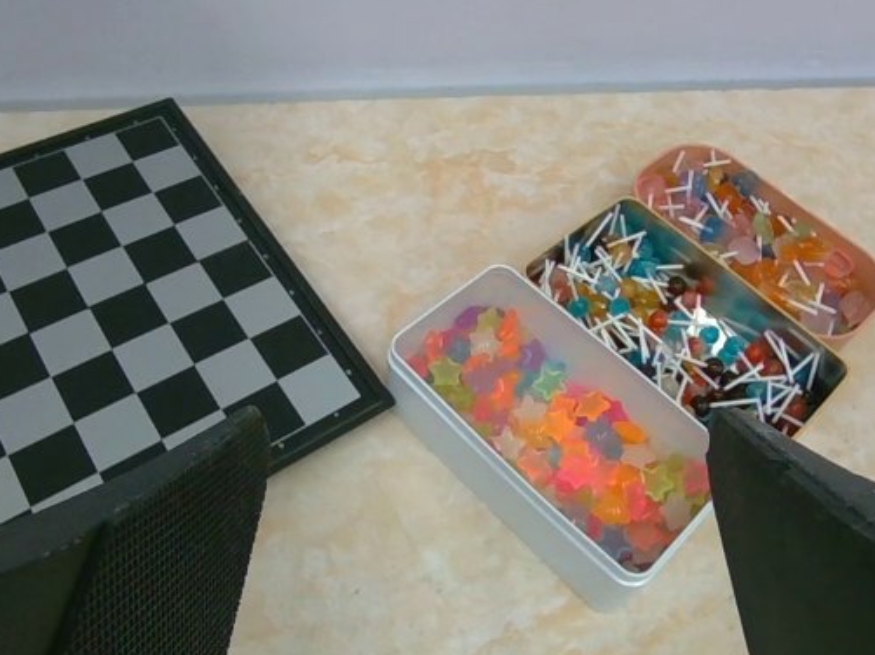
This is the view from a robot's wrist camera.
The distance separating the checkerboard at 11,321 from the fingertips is 41.8 cm.
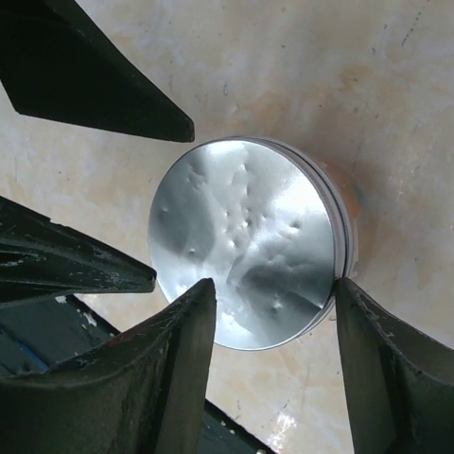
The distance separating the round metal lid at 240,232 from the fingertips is 2.4 cm.
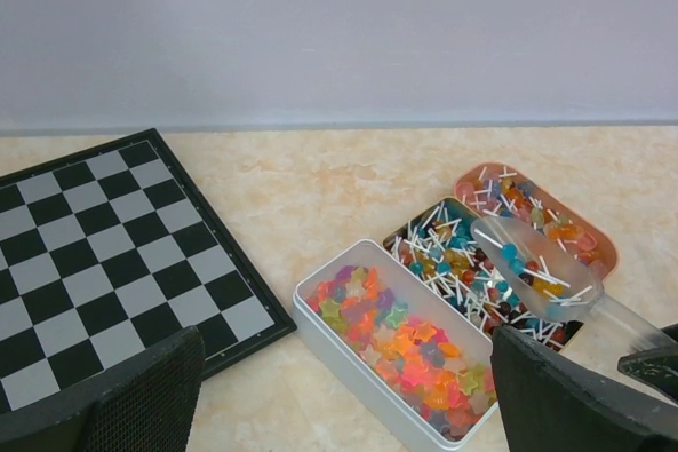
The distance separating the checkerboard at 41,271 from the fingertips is 41.9 cm.
